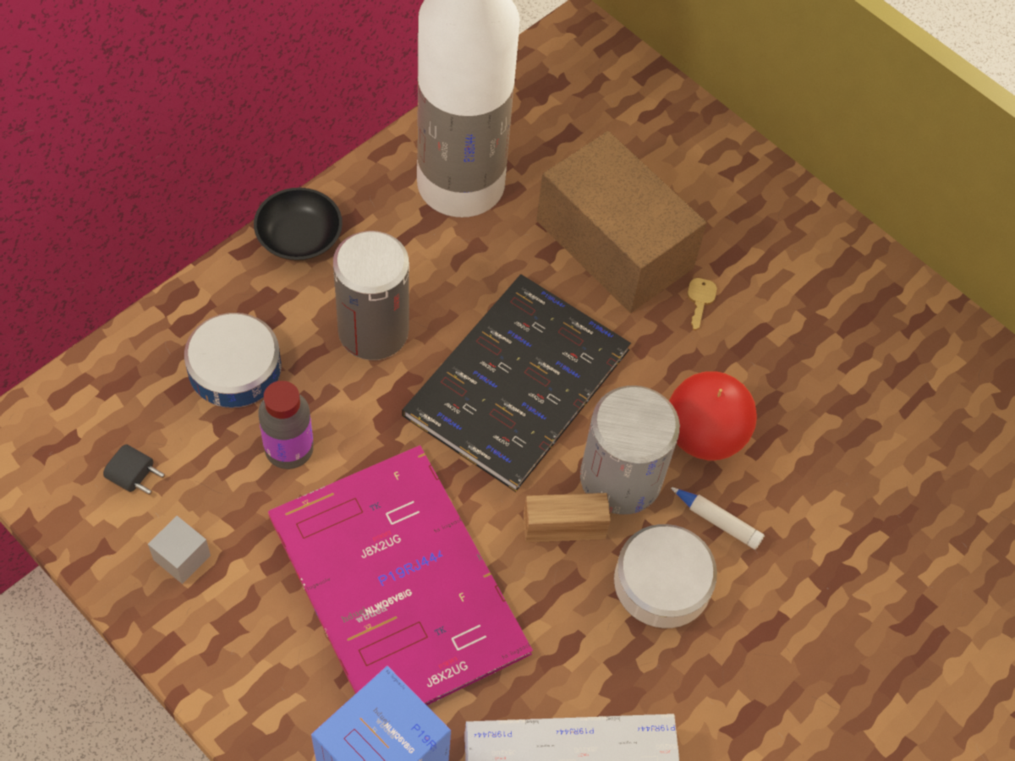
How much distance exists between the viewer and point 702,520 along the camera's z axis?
1369mm

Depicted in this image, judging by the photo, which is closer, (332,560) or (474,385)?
(332,560)

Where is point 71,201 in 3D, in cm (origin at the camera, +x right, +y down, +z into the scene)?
(-46.7, -19.1, 164.6)

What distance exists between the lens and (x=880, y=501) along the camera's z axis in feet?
4.55

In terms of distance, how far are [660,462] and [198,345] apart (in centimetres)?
43.1

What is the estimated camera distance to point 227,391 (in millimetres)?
1369

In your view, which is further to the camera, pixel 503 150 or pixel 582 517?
pixel 503 150

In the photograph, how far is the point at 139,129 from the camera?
1.65 m

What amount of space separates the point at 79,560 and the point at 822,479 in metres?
0.66

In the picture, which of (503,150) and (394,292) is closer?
(394,292)

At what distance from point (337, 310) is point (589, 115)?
377mm

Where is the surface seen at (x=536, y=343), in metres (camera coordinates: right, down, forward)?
(0.027, -0.034, 1.435)

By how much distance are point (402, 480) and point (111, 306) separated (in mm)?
635

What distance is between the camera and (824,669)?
130.6 centimetres

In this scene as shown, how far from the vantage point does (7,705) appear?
2.04 metres

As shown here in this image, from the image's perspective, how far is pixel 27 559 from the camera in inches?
82.88

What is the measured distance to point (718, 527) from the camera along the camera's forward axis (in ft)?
4.48

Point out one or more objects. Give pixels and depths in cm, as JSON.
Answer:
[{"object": "marker", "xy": [721, 518], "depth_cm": 135.4}, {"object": "charger", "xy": [130, 468], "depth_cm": 134.1}]
